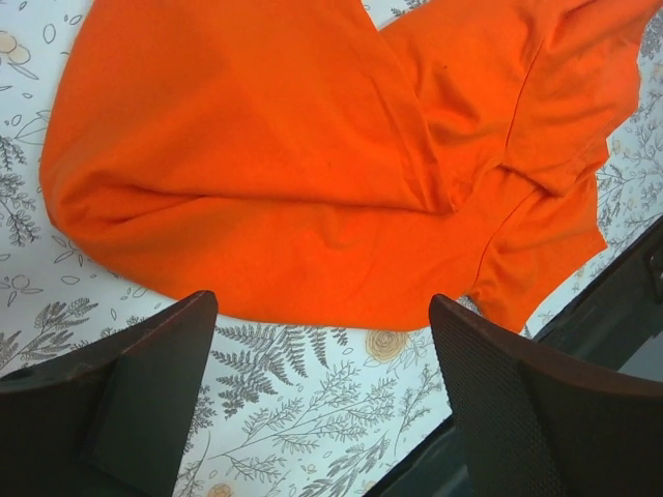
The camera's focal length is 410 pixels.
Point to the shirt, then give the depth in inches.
311,155, 10 inches
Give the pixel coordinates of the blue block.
The camera can't see the blue block from here.
